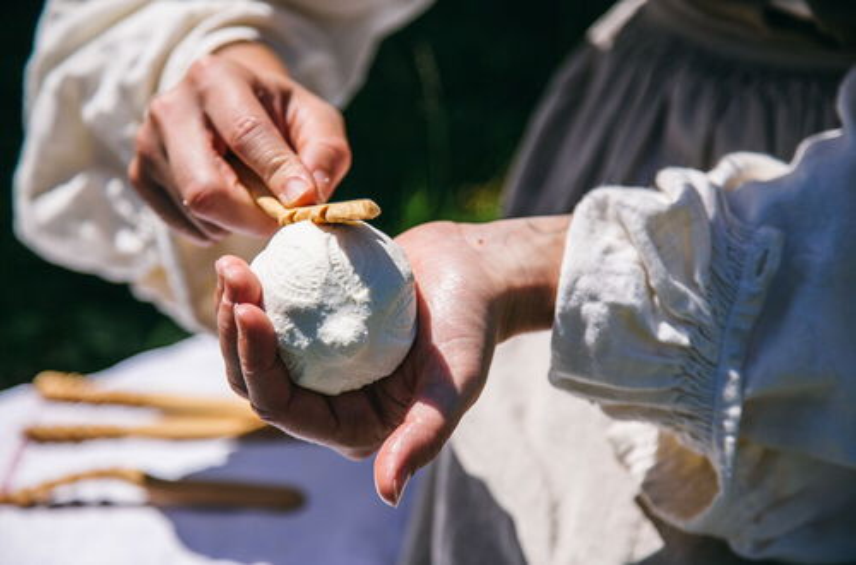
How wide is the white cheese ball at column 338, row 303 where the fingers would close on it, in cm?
Just about 7.5 cm.
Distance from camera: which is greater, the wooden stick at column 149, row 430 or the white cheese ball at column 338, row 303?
The wooden stick, it's more distant.
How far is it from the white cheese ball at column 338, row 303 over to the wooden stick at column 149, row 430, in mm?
My estimate is 367 mm.
